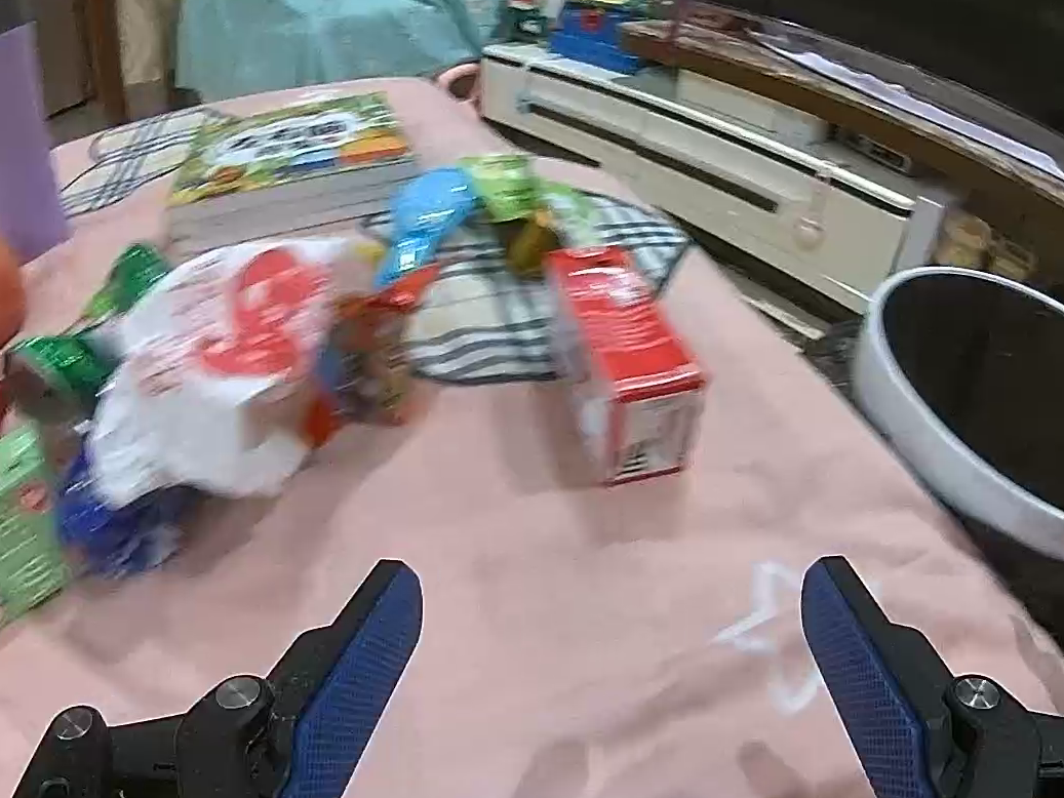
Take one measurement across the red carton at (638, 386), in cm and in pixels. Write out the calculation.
True span ≈ 9.2 cm
Endpoints: (608, 246), (658, 476)
Span in the image = √((658 − 608)² + (476 − 246)²) = 235 px
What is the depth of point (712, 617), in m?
0.188
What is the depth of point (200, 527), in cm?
18.6
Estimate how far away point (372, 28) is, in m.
1.283
